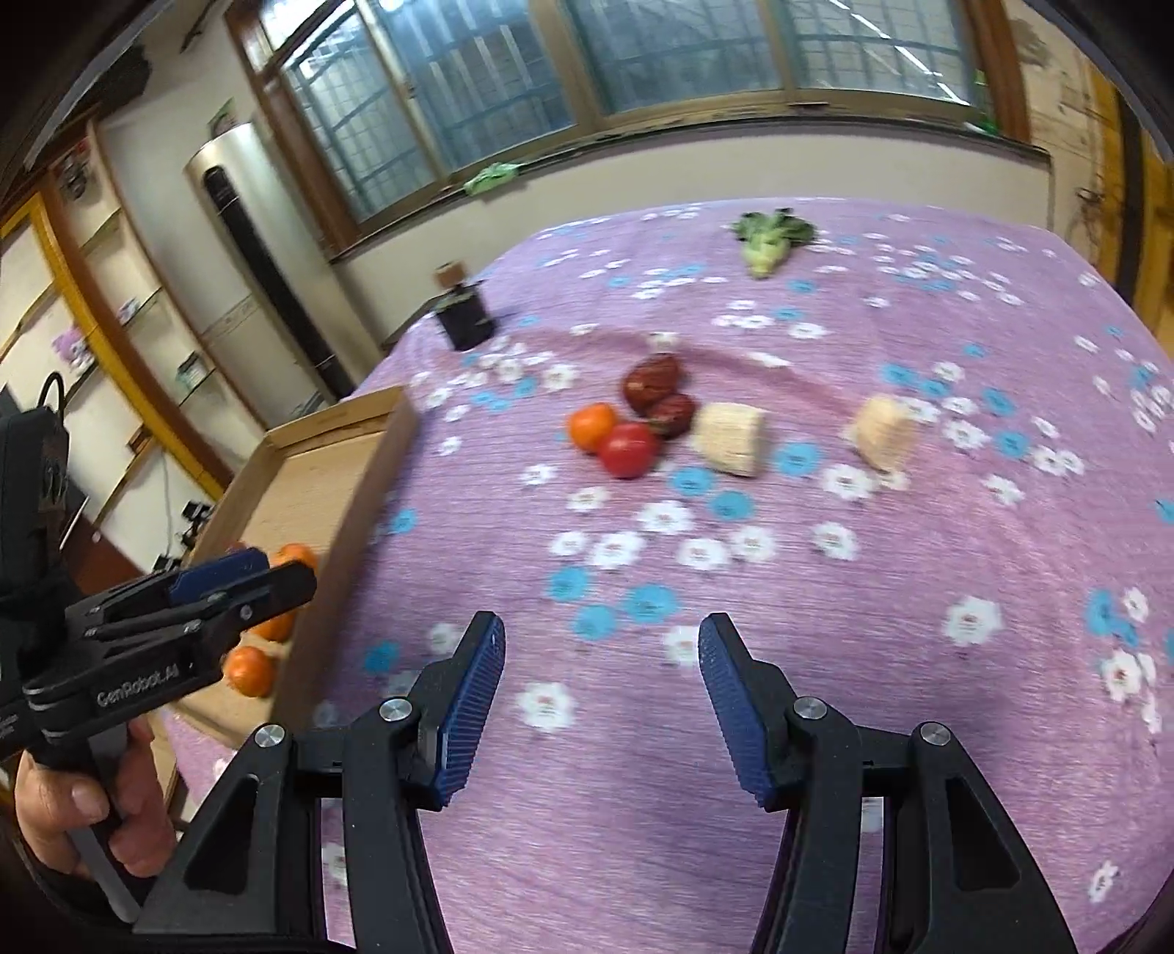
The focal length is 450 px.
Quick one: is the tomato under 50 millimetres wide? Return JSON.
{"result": true}
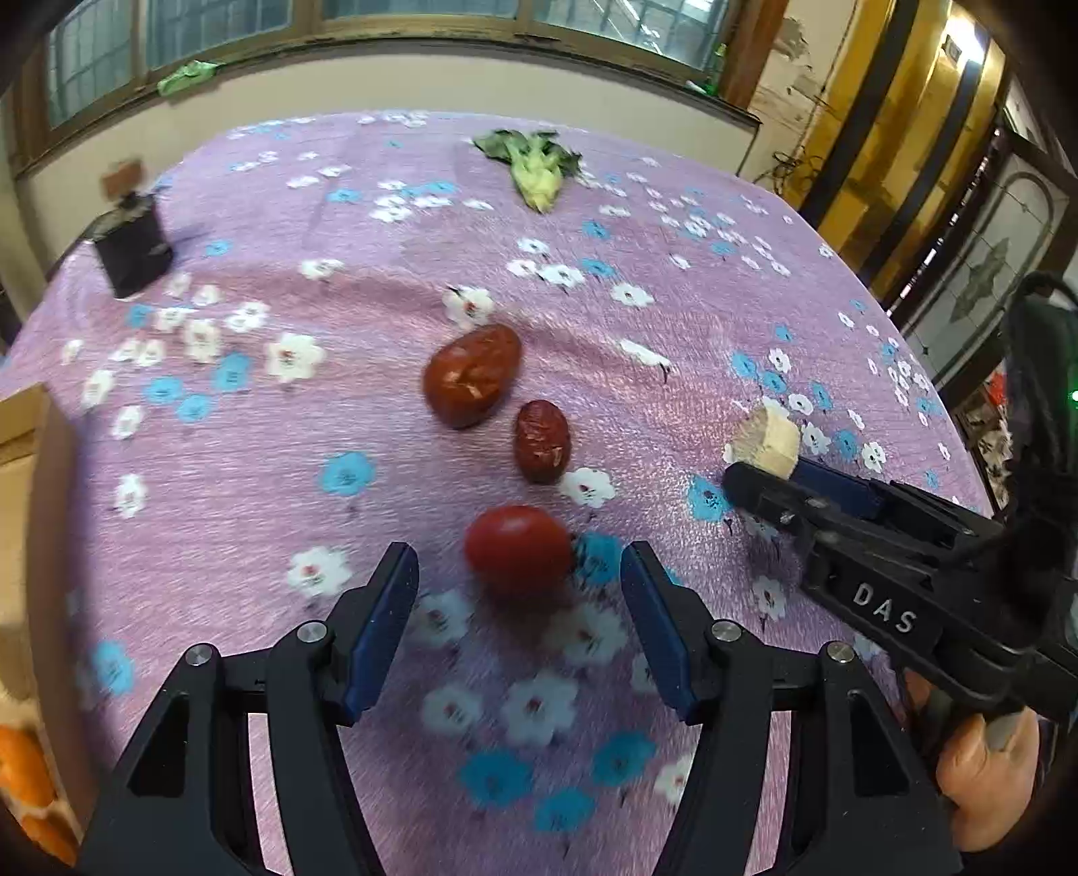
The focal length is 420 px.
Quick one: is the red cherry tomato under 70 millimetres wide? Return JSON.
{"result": true}
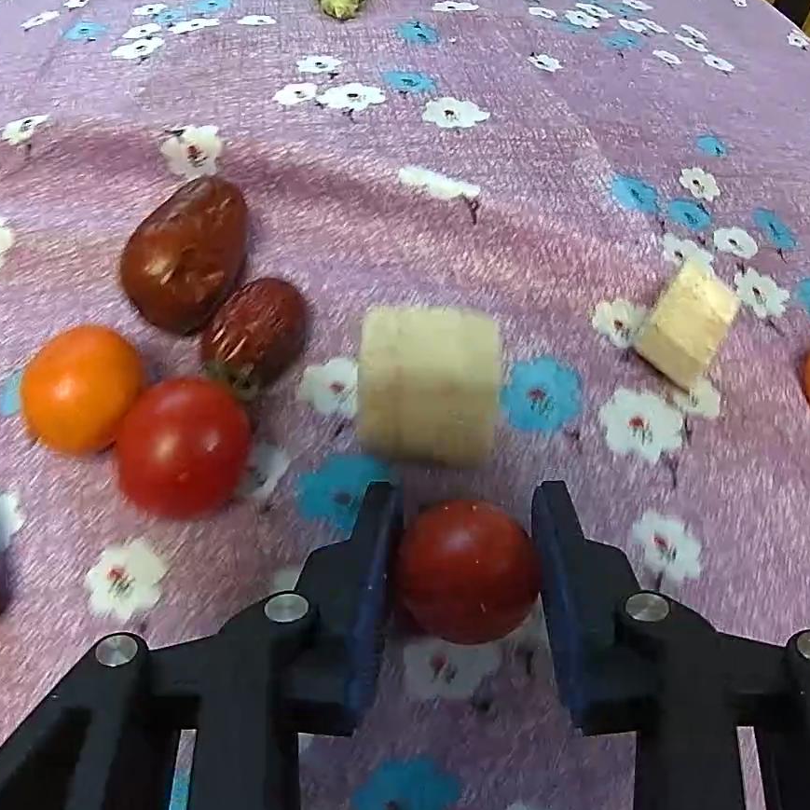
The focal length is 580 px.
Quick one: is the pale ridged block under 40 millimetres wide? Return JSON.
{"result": true}
